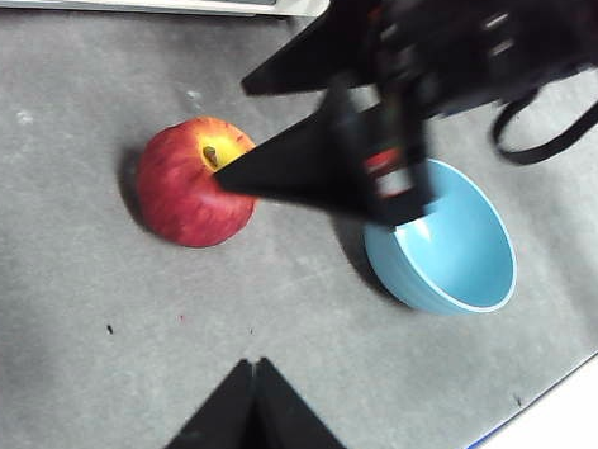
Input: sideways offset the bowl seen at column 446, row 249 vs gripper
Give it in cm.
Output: right: 15.5 cm
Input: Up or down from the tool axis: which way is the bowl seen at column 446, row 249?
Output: down
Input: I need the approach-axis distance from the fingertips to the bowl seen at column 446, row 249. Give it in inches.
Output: 13.0 in
